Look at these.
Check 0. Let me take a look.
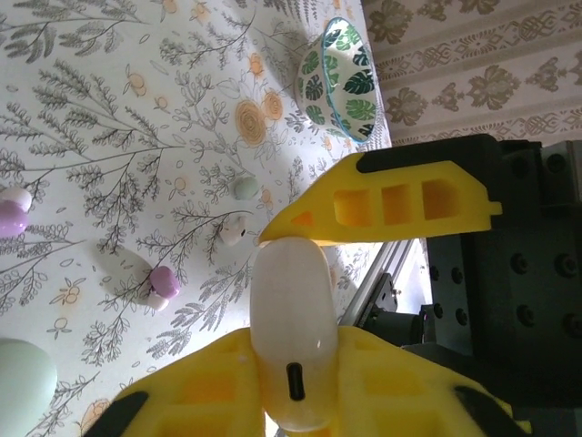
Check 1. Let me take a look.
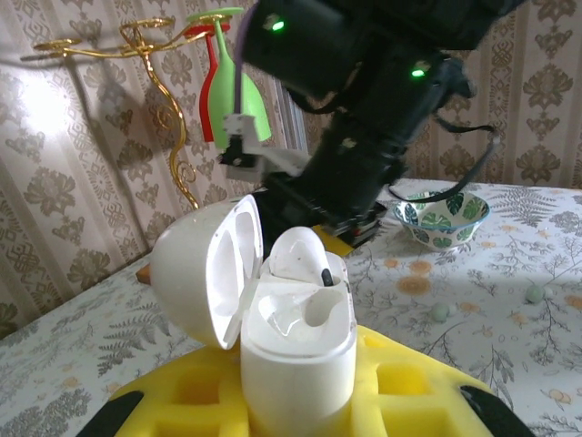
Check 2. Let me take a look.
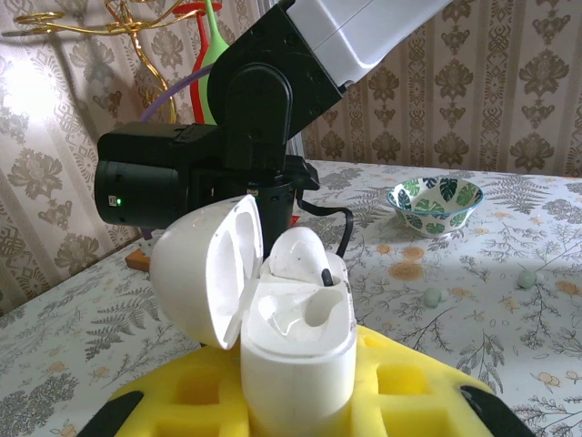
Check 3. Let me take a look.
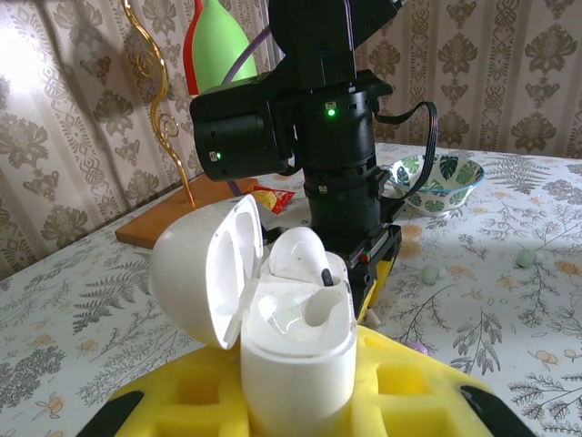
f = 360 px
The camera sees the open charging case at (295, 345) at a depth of 55 millimetres.
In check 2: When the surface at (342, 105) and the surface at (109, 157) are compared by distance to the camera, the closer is the surface at (109, 157).
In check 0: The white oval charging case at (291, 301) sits 77 millimetres from the camera.
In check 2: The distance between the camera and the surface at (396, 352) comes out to 72 millimetres.
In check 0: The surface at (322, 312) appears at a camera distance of 79 millimetres.
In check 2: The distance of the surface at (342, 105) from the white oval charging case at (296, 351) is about 831 millimetres.
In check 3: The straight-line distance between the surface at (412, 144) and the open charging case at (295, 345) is 723 millimetres.
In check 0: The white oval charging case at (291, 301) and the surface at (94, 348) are 166 millimetres apart.
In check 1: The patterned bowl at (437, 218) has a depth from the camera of 531 millimetres.
